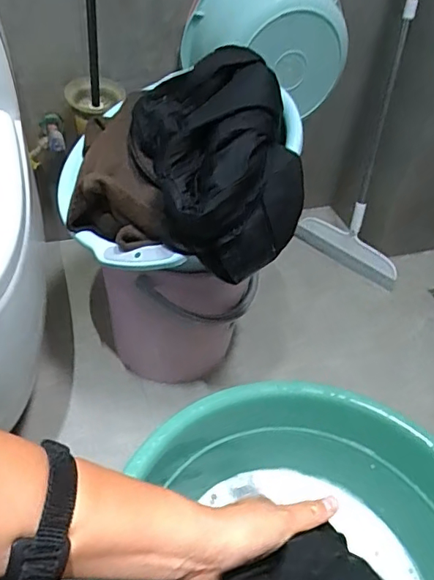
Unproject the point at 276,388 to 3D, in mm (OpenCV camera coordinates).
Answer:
(89, 147, 749)

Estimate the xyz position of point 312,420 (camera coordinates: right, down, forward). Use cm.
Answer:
(14.8, 20.1, 77.2)

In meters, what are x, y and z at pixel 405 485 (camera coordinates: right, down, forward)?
(0.280, 0.291, 0.747)

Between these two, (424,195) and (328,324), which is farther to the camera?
(424,195)

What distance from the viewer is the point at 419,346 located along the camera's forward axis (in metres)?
1.21

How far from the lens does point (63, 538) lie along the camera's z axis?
30.2 centimetres

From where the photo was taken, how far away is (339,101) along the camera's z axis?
135.7 cm

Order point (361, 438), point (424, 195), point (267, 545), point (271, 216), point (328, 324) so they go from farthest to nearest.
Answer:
point (424, 195) > point (328, 324) > point (361, 438) > point (271, 216) > point (267, 545)

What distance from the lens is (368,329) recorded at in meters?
1.20

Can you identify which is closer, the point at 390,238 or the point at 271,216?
the point at 271,216

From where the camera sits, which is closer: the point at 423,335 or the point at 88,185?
the point at 88,185

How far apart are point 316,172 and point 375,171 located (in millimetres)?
336

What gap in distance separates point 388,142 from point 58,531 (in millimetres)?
1123

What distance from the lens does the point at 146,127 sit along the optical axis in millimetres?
656

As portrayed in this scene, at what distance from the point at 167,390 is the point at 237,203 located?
20.10 inches

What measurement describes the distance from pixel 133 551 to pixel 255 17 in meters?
0.94

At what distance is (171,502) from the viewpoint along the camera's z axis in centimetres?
36.3

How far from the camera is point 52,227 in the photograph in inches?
48.23

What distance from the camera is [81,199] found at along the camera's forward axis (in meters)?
0.67

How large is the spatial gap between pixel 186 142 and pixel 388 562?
0.69 metres

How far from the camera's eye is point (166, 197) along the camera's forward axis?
0.64m

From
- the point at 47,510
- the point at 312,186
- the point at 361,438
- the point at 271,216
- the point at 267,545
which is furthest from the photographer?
the point at 312,186

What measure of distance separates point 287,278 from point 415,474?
1.888 feet
